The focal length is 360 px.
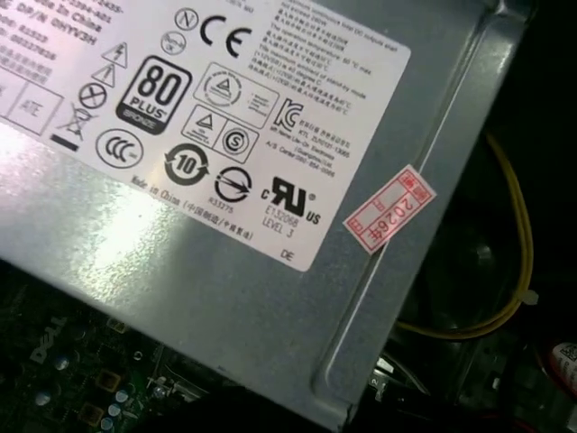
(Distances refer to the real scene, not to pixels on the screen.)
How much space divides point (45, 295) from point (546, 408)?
0.285 meters

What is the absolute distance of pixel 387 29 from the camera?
0.203 ft

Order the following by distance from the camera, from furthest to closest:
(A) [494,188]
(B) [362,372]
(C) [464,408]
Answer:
(C) [464,408], (A) [494,188], (B) [362,372]

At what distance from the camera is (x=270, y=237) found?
57mm

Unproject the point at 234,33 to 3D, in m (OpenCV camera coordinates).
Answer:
(-0.009, -0.032, 0.061)

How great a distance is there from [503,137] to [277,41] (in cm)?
10.7

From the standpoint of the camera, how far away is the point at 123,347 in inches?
7.44

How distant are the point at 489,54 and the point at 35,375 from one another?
0.237 m

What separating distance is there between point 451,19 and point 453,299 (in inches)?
7.20

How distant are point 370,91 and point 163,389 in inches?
7.30

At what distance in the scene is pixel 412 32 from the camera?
0.062 m

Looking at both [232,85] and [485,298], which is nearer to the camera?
[232,85]

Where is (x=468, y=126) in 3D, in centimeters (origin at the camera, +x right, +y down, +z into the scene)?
(3.1, -1.6, 6.1)

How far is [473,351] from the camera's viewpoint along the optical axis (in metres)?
0.203

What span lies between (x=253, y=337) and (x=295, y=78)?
43 mm

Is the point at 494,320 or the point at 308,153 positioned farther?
the point at 494,320

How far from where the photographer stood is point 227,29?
61mm

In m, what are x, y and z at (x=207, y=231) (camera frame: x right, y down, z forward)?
(-0.013, 0.002, 0.057)

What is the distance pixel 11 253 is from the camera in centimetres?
5.6

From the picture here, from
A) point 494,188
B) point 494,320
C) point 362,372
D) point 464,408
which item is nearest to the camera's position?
point 362,372

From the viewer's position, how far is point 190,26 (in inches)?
2.38

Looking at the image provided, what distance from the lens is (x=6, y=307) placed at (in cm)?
18.9

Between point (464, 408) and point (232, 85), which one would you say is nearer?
point (232, 85)
